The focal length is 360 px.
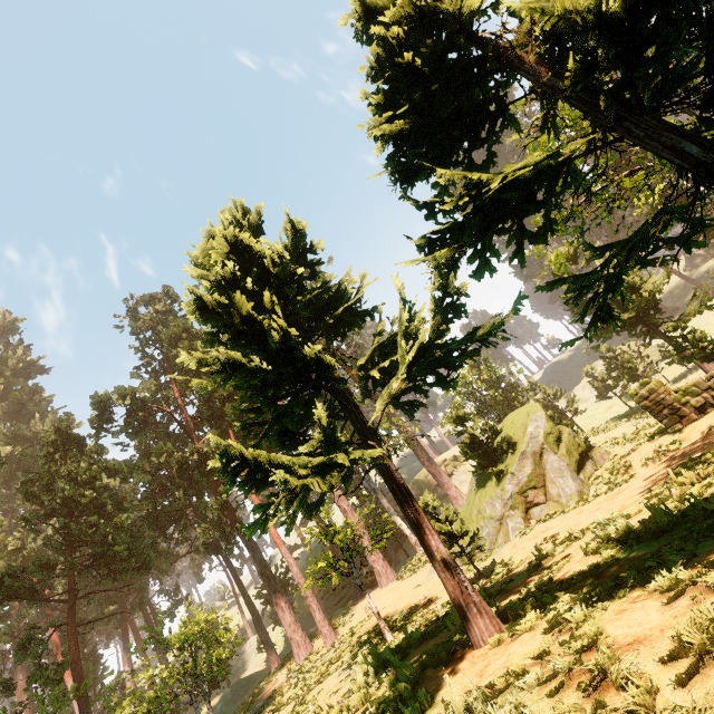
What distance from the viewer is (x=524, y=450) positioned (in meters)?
17.9

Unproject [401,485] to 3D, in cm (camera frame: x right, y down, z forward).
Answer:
(82, 239, 661)

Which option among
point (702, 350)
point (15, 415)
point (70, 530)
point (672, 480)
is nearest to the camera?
point (672, 480)

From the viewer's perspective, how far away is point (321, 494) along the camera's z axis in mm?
6082

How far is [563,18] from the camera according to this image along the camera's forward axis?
285 cm

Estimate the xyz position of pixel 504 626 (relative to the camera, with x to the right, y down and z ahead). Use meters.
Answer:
(2.37, 4.31, 5.71)

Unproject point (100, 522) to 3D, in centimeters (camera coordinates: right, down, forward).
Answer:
(-1568, 1014, 2186)

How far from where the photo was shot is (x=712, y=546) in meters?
4.11

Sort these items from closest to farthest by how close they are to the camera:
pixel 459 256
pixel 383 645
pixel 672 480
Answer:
1. pixel 459 256
2. pixel 672 480
3. pixel 383 645

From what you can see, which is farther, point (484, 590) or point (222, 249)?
point (484, 590)

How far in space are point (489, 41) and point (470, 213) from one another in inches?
97.5

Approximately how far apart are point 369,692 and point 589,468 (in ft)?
51.0

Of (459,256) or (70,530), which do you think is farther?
(70,530)

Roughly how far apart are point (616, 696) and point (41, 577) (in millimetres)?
30380

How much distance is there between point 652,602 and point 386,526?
13.0 metres

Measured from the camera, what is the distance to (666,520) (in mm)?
6074

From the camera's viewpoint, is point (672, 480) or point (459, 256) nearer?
point (459, 256)

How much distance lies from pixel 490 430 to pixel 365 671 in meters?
13.4

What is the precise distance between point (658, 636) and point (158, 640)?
83.3ft

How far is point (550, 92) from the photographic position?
4086 millimetres

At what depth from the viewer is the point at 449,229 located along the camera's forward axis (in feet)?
14.5

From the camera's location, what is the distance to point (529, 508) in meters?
16.8

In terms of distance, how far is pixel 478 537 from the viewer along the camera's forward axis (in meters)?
13.9
